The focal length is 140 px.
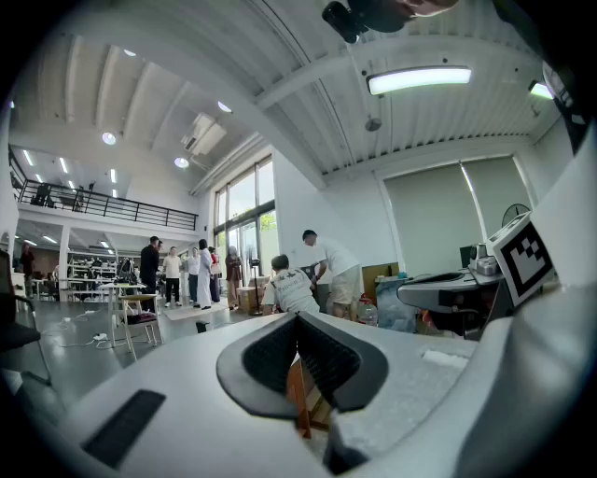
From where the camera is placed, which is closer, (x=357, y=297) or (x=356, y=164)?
(x=357, y=297)

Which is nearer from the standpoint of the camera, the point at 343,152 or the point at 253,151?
the point at 343,152

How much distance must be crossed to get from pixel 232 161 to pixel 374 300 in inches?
217.00

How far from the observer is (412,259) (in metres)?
1.928

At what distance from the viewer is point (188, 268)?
11.508 feet

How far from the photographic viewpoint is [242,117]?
108.5cm

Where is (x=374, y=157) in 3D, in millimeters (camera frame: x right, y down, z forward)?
(1410, -1536, 2202)

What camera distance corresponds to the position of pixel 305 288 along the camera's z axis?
4.513 feet

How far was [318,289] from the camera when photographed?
208.9 cm

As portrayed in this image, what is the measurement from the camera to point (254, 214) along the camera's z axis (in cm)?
394.5

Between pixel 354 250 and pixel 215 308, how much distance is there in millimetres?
3366

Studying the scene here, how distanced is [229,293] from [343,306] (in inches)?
105.54

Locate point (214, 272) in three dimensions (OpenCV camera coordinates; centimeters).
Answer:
(-226.6, 85.9, 343.3)

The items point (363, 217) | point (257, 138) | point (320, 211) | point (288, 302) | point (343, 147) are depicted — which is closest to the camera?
point (288, 302)

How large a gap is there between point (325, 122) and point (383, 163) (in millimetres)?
1363

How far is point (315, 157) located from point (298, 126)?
708mm

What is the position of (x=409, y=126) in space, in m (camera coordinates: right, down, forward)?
(1.664, -1.713, 1.439)

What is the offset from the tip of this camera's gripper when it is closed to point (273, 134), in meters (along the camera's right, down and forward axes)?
(-0.285, -1.253, 1.263)

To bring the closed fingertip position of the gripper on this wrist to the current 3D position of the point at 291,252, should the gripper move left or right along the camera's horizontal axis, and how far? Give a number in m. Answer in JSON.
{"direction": "left", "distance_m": 0.151}

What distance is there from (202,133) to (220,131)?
0.578m

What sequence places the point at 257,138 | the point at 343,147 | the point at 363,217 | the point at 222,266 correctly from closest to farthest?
1. the point at 343,147
2. the point at 363,217
3. the point at 257,138
4. the point at 222,266

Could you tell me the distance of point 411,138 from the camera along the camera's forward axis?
1.662m

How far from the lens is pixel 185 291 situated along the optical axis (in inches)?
180.49

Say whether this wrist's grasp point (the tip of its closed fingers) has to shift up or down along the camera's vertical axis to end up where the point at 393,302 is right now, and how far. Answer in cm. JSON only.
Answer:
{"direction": "down", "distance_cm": 78.0}

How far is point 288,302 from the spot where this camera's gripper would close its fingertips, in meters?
1.284

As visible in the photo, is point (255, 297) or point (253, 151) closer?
point (255, 297)

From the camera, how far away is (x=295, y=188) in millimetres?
3070
